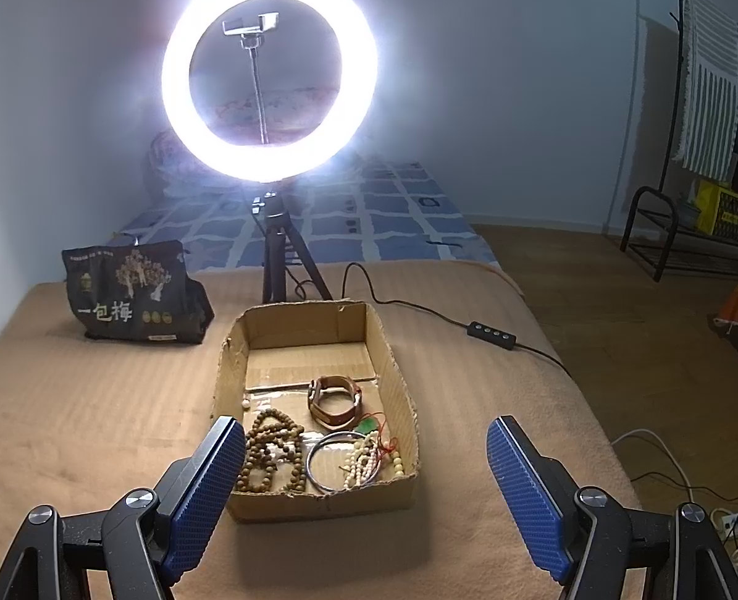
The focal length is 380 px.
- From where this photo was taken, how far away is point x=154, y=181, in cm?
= 111.9
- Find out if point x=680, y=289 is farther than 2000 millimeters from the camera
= No
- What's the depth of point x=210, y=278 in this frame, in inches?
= 25.5
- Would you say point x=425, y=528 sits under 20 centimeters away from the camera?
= No
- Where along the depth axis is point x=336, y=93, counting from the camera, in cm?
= 36.3
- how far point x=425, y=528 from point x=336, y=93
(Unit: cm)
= 43.2
